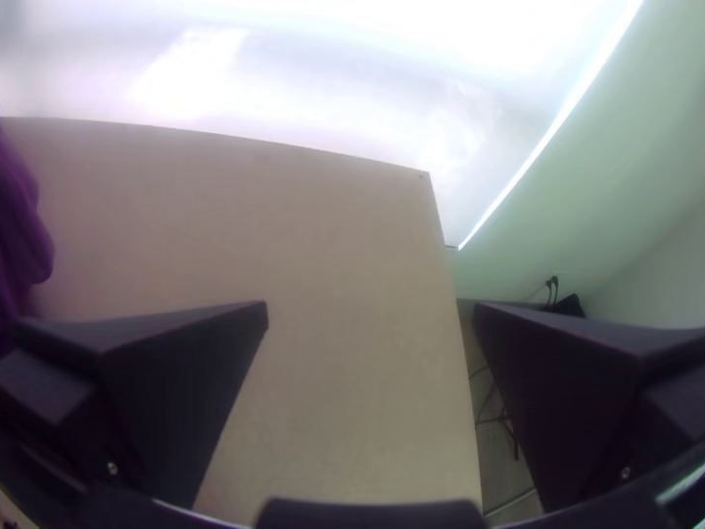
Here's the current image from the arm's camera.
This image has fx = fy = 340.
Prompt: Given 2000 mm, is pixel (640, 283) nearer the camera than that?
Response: yes

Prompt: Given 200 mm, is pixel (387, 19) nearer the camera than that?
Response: no

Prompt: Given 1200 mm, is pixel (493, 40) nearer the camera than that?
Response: yes

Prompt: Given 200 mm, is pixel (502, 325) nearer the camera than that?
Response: yes

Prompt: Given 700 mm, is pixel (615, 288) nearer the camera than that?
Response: no

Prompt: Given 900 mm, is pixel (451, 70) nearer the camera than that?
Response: yes

